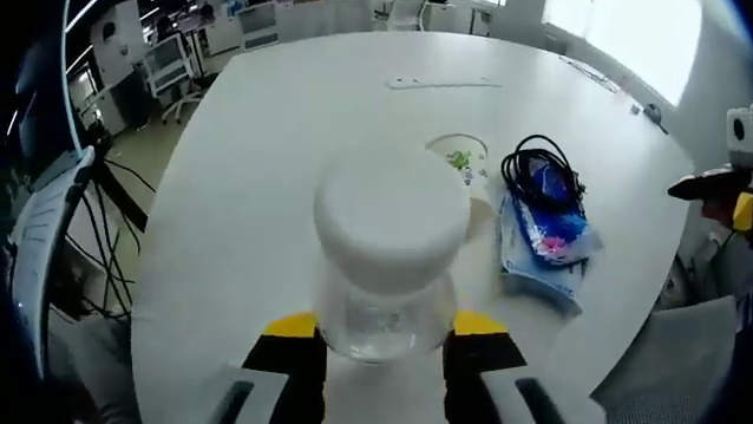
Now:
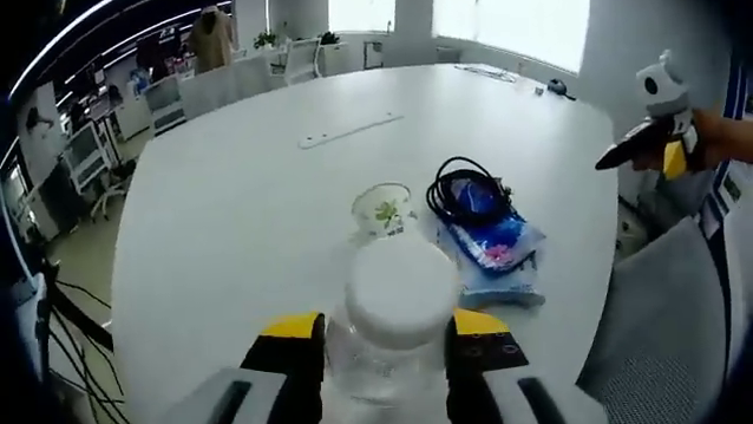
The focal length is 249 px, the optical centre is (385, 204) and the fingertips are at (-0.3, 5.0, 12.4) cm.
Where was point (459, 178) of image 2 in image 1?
[538, 158]
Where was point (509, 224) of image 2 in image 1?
[573, 220]
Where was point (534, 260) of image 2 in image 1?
[584, 267]
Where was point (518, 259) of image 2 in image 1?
[571, 259]
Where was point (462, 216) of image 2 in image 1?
[530, 194]
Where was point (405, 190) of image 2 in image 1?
[482, 148]
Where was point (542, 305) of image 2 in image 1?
[576, 316]
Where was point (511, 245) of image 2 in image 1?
[569, 241]
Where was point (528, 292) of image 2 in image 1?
[568, 297]
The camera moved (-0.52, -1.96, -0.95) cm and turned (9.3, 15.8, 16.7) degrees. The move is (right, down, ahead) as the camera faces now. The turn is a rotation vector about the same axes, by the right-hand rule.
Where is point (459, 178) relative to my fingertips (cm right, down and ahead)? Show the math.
Match in image 1: (538, 158)
Lens distortion: too large to triangulate
Depth ≈ 33.1 cm
Right of the camera ≈ 10.2 cm
Down from the camera ≈ -3.5 cm
Offset = (right, down, depth) − fingertips = (10.2, -3.5, 33.1) − (-0.3, 5.0, 12.4) = (10.5, -8.5, 20.7) cm
Between the fingers? no
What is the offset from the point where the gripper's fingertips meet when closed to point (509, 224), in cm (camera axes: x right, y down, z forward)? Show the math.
Match in image 1: (573, 220)
Lens distortion: too large to triangulate
Depth ≈ 26.5 cm
Right of the camera ≈ 14.5 cm
Down from the camera ≈ 2.4 cm
Offset = (right, down, depth) − fingertips = (14.5, 2.4, 26.5) − (-0.3, 5.0, 12.4) = (14.8, -2.6, 14.1) cm
Between the fingers? no
